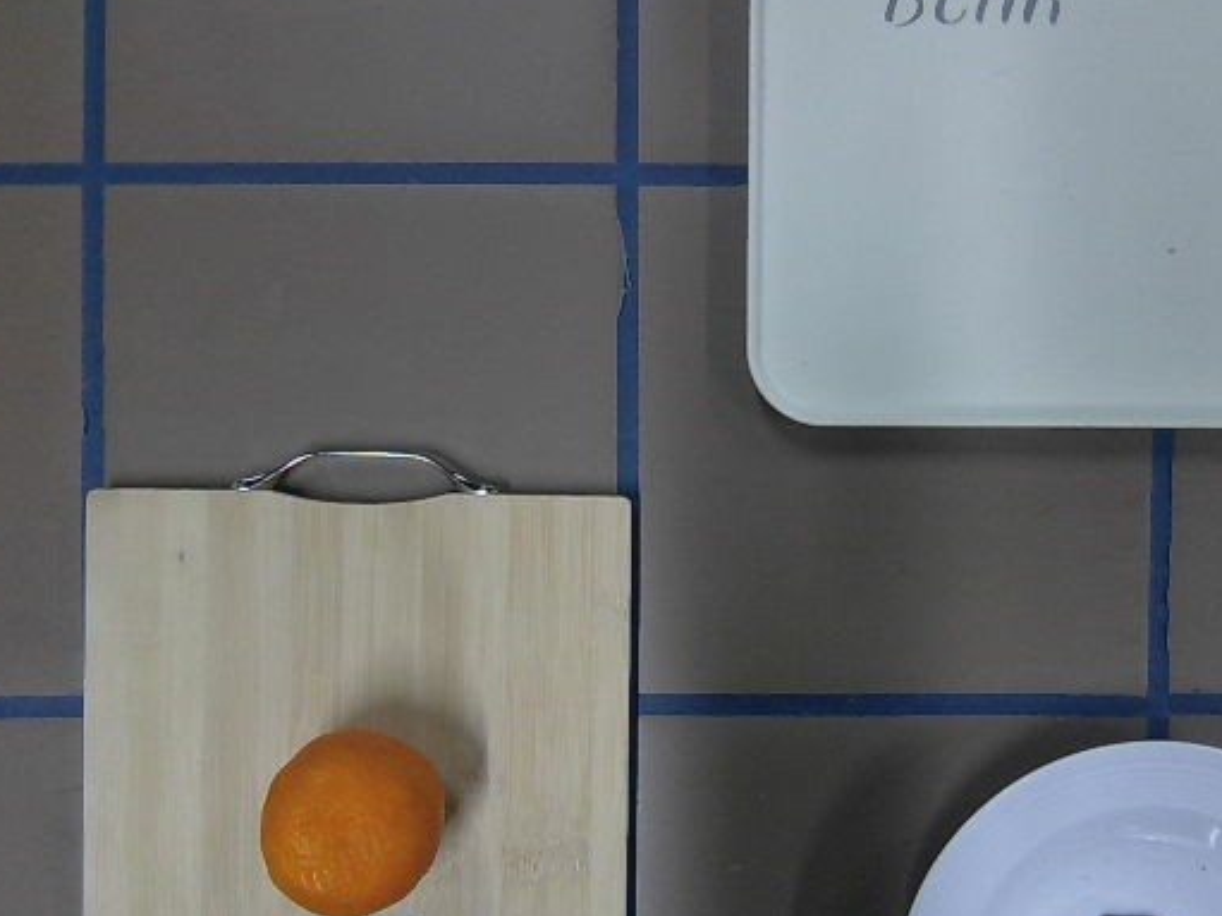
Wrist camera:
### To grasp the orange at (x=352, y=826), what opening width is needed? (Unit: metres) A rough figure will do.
It measures about 0.07 m.

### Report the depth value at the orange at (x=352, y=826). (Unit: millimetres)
About 424 mm.

